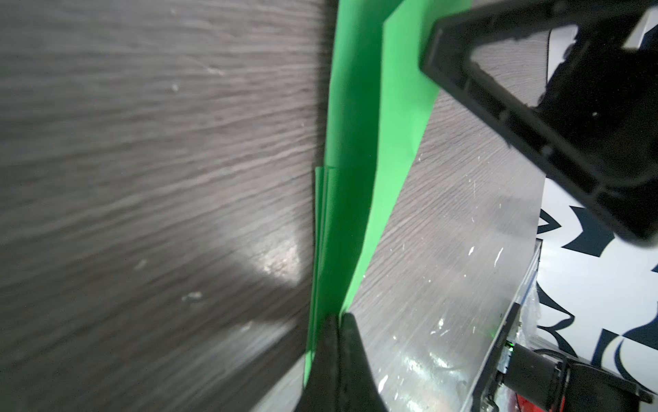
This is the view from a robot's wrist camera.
The extra depth of the surface at (x=264, y=104) over the surface at (x=67, y=140) is 2.3 centimetres.
